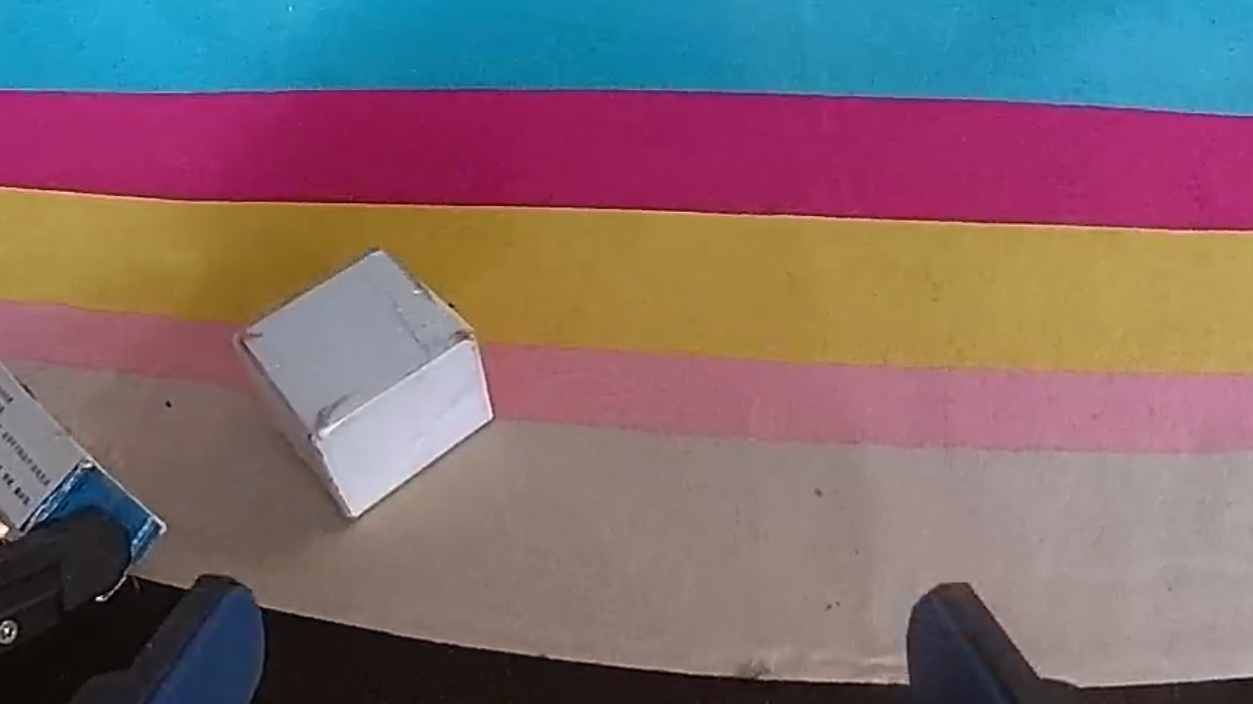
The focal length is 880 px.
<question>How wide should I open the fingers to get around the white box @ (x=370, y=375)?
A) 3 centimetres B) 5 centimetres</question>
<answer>B</answer>
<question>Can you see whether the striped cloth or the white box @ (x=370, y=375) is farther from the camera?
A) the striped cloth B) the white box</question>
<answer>A</answer>
